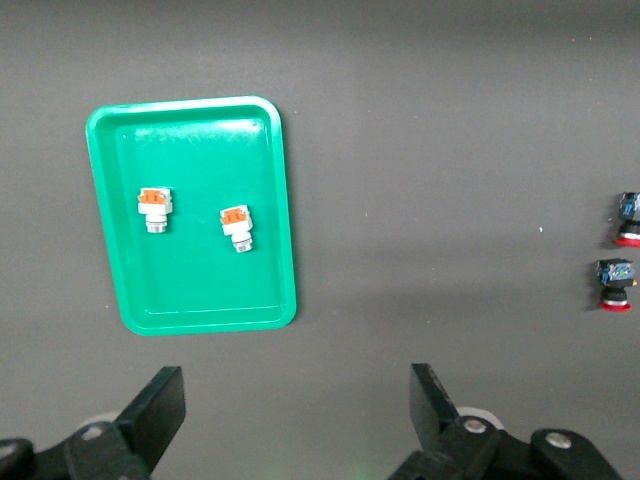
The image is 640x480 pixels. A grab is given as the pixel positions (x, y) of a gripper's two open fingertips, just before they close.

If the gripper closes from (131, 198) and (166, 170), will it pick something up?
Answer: No

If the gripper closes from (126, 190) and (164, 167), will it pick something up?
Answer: No

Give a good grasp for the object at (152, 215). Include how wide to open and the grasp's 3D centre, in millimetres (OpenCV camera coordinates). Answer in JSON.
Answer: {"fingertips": [[137, 207], [181, 205]], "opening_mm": 64, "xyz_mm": [-238, -55, 561]}

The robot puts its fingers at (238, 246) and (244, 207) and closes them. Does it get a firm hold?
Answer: No

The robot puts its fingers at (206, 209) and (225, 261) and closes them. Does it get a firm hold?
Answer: No

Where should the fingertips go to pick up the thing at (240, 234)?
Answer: [[222, 232], [261, 222]]

